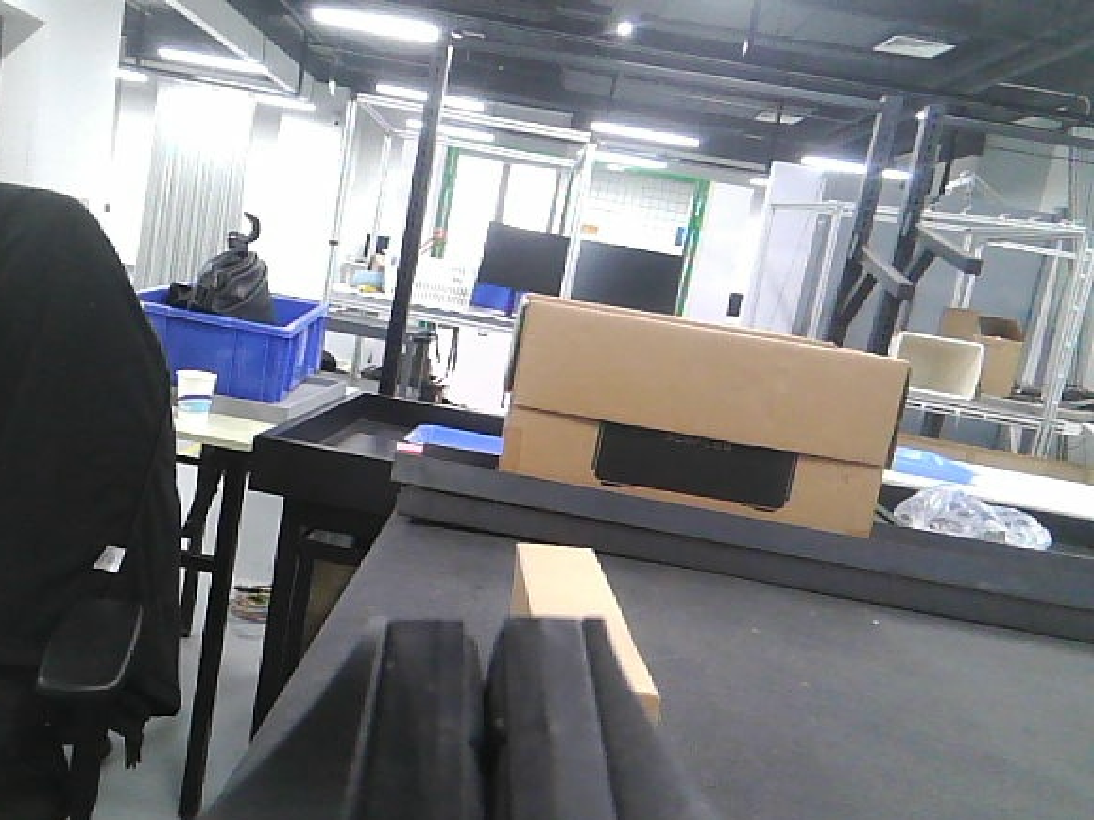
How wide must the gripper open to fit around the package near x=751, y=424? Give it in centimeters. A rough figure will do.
23 cm
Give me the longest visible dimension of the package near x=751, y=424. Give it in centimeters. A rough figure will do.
47 cm
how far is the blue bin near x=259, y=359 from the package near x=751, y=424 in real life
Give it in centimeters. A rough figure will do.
103 cm
